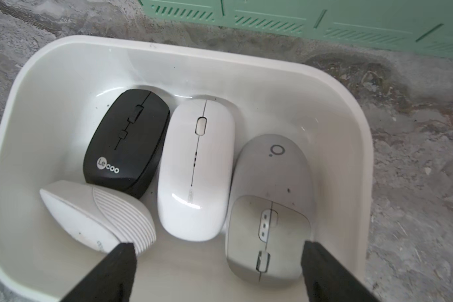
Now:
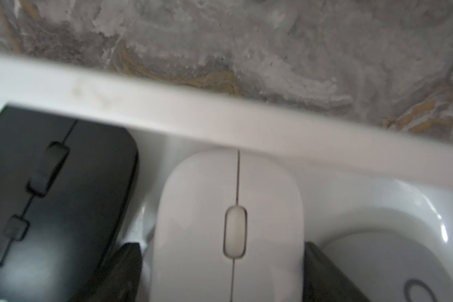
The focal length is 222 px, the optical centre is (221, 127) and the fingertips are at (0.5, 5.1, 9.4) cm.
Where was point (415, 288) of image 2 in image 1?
[276, 147]
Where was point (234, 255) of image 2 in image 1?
[199, 134]
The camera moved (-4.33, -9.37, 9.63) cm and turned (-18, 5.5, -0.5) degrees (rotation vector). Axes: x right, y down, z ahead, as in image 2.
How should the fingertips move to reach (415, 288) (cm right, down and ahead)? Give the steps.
Match in image 1: (276, 147)
Lens distortion: small
With the camera's turn undone = (276, 147) rotated by (18, -5.5, 0.5) degrees = (255, 77)
Parallax in y = 77 - 288 = -211 px
Pixels from centre = 77 - 127 = -50 px
Depth = (focal length · move down - pixels from centre · move ahead) / parallax = (222 · (-9.37) - (-50) · 9.63) / (-211) = (-2080.14 - (-481.5)) / (-211) = -1598.64 / (-211) = 7.6 cm
Right of the camera ≈ 6.7 cm
Down from the camera ≈ 5.1 cm
Offset = (right, down, depth) - fingertips = (6.7, 5.1, 7.6) - (0.5, 5.1, 9.4) = (6.2, 0.0, -1.8) cm
Is that point where the fingertips would close? no
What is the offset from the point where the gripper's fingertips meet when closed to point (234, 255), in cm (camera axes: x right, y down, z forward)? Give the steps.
Match in image 1: (199, 134)
Lens distortion: small
With the camera's turn undone = (199, 134) rotated by (18, -5.5, 0.5) degrees = (176, 62)
Parallax in y = 62 - 255 = -193 px
Pixels from centre = 62 - 127 = -65 px
Depth = (focal length · move down - pixels from centre · move ahead) / parallax = (222 · (-9.37) - (-65) · 9.63) / (-193) = (-2080.14 - (-625.95)) / (-193) = -1454.19 / (-193) = 7.5 cm
Right of the camera ≈ 0.5 cm
Down from the camera ≈ 4.1 cm
Offset = (right, down, depth) - fingertips = (0.5, 4.1, 7.5) - (0.5, 5.1, 9.4) = (0.0, -1.0, -1.9) cm
Is that point where the fingertips would close? maybe
